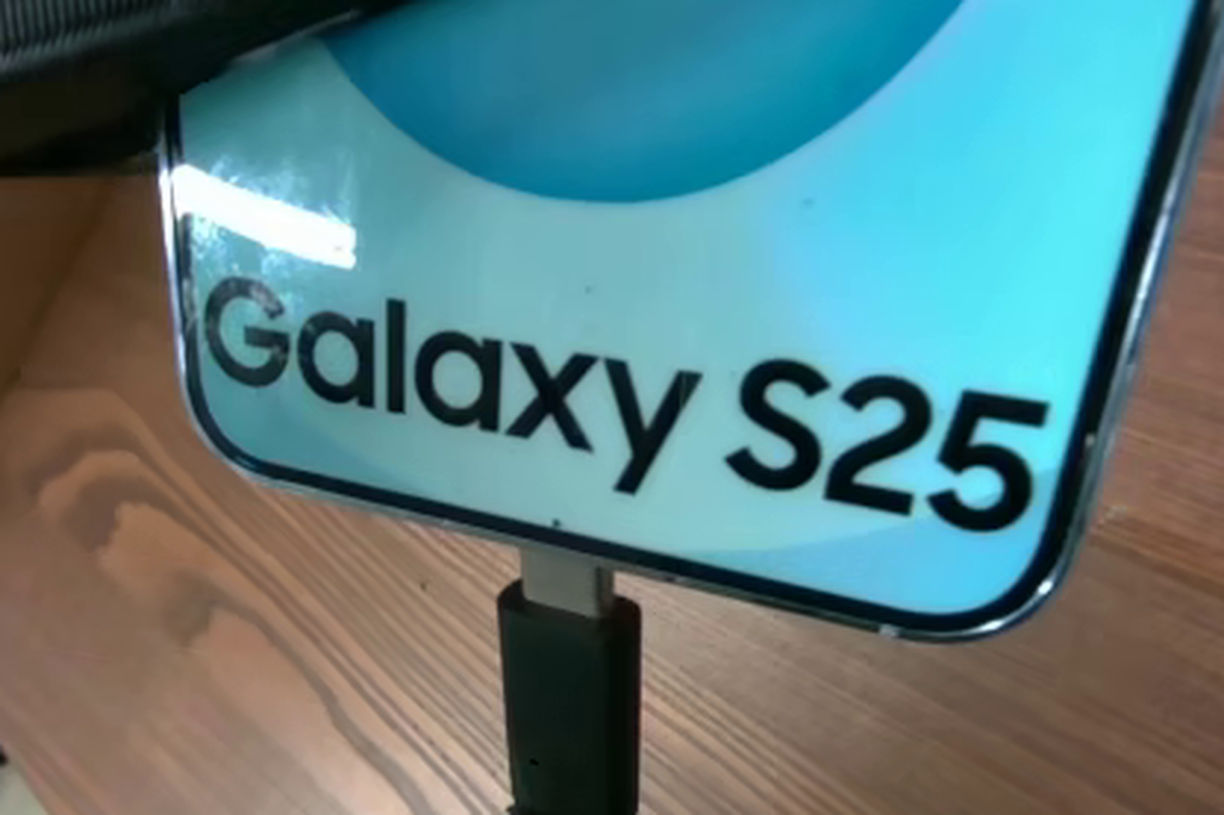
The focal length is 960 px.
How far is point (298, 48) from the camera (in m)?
0.07
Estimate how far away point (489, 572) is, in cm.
46.4
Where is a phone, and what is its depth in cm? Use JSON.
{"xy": [666, 269], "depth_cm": 6.3}
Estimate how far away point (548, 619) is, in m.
0.08
